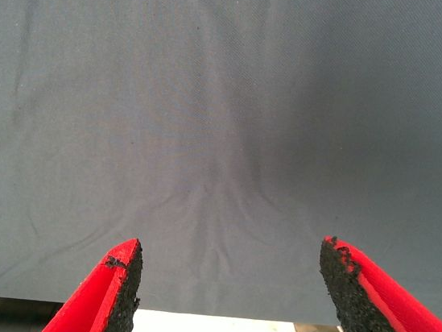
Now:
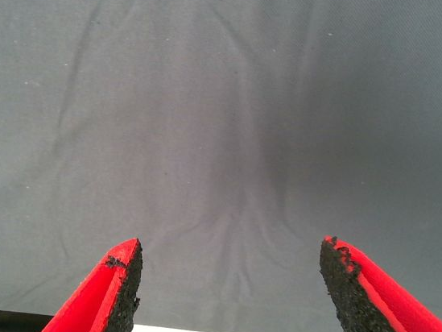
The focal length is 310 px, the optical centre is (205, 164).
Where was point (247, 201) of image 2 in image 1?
[220, 171]
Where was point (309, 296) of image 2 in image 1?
[292, 273]
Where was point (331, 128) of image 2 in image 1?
[304, 88]
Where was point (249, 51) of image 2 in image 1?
[210, 3]
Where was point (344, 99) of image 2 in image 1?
[316, 55]
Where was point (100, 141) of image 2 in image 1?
[60, 109]
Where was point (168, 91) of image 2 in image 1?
[128, 51]
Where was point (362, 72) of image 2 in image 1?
[334, 24]
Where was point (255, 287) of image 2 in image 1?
[235, 264]
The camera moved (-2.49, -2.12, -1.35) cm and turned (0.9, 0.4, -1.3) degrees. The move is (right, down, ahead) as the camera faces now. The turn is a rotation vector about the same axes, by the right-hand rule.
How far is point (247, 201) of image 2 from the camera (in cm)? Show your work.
In image 1: (220, 171)
Lens distortion: small
Corrected for the turn = (220, 171) rotated by (-0.9, -0.4, 1.3) degrees = (218, 176)
Shift in x = 218 - 247 = -29 px
Pixels from centre = 218 - 205 = 13 px
Depth = (focal length × move right - pixels from centre × move ahead) / shift = (310 × (-2.49) - 13 × (-1.35)) / (-29) = (-771.9 - (-17.55)) / (-29) = -754.35 / (-29) = 26.0 cm
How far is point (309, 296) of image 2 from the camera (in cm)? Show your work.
In image 1: (292, 273)
Lens distortion: small
Corrected for the turn = (292, 273) rotated by (-0.9, -0.4, 1.3) degrees = (288, 280)
Shift in x = 288 - 309 = -21 px
Pixels from centre = 288 - 205 = 83 px
Depth = (focal length × move right - pixels from centre × move ahead) / shift = (310 × (-2.49) - 83 × (-1.35)) / (-21) = (-771.9 - (-112.05)) / (-21) = -659.85 / (-21) = 31.4 cm
